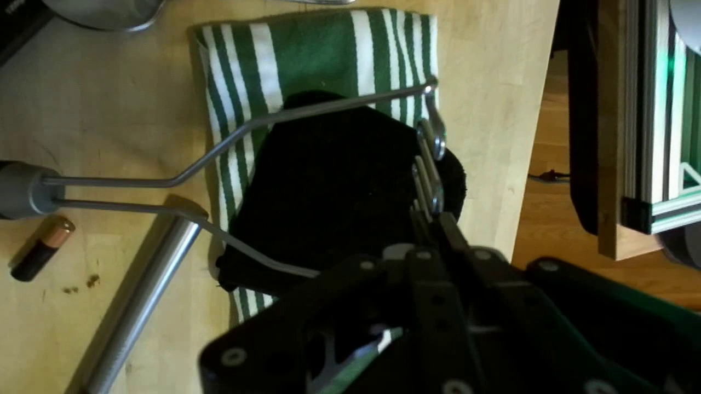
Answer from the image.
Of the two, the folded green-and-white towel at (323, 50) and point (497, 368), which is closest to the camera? point (497, 368)
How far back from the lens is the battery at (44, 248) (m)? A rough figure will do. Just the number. 0.27
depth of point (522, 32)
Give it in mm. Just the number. 321
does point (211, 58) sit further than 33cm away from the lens no
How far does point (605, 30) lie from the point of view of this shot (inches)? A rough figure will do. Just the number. 18
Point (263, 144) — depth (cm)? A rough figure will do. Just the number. 28
